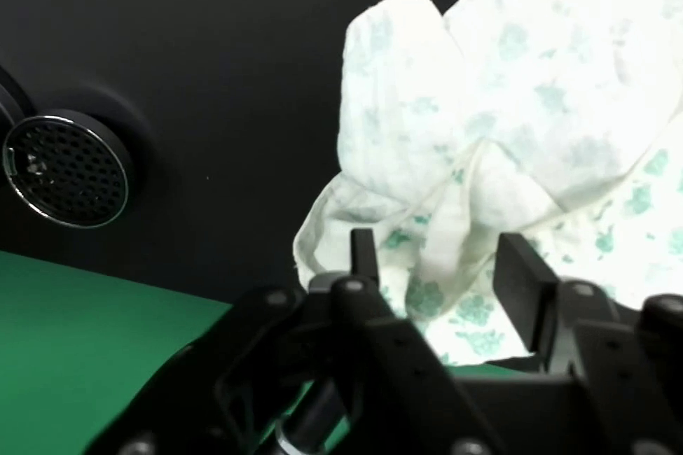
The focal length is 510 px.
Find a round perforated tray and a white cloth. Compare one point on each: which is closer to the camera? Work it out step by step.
Round perforated tray: at (68, 169), depth ~ 36.3 cm
White cloth: at (545, 113), depth ~ 17.7 cm
Comparison: 17.7 < 36.3
Answer: white cloth
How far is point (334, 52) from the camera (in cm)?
34.0
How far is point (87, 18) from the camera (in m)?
0.340
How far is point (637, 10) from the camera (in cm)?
18.1
